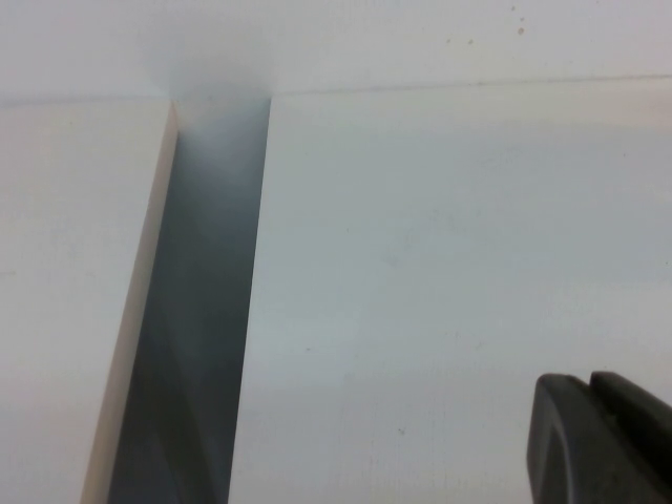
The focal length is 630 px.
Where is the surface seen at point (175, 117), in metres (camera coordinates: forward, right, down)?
(0.578, -0.142, -0.130)

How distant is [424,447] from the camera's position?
284 mm

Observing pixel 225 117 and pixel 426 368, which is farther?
pixel 225 117

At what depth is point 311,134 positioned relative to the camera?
502 millimetres

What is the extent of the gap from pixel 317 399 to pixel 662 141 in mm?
342

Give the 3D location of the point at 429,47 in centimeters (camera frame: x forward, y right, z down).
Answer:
(53.8, 8.3, -17.9)

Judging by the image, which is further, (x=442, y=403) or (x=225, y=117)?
(x=225, y=117)

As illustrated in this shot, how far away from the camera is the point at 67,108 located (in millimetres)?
563

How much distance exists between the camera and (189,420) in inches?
30.63

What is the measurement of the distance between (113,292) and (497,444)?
0.235 meters

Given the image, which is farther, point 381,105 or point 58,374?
point 381,105

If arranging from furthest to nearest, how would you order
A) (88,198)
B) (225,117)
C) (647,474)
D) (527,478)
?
(225,117)
(88,198)
(527,478)
(647,474)

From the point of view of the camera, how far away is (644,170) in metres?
0.446

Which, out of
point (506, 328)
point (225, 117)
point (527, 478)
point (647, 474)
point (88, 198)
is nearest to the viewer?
point (647, 474)

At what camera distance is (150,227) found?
1.463ft

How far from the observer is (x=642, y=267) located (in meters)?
0.367

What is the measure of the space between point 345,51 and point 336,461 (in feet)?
1.221

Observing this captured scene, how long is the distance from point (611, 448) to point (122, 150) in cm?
48.2

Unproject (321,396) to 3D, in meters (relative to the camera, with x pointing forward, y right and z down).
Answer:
(0.309, -0.005, 0.066)

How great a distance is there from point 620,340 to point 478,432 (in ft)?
0.309

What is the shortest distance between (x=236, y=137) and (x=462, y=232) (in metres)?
0.276

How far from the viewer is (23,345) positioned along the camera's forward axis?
351 millimetres

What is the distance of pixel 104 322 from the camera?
0.363 m
